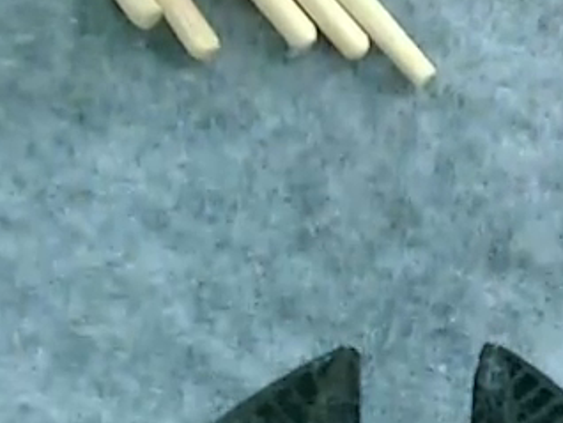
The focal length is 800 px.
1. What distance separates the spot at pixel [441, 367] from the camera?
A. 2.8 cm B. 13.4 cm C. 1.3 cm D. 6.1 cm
B. 13.4 cm
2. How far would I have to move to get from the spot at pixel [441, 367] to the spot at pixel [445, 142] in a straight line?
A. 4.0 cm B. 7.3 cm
A. 4.0 cm
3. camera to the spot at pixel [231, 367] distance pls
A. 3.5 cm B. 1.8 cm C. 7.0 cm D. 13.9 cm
D. 13.9 cm
